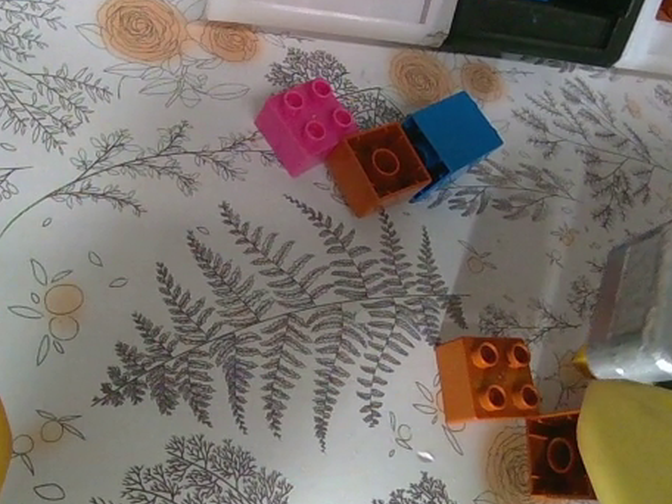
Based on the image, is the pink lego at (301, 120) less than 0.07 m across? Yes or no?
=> yes
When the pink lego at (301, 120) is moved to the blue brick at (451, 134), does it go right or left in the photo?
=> right
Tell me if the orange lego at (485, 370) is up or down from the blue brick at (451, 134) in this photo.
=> down
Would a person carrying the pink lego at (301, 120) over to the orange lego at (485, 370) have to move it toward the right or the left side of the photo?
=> right
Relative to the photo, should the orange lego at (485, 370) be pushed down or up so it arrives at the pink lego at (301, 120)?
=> up
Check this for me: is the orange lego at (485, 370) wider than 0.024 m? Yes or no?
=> yes
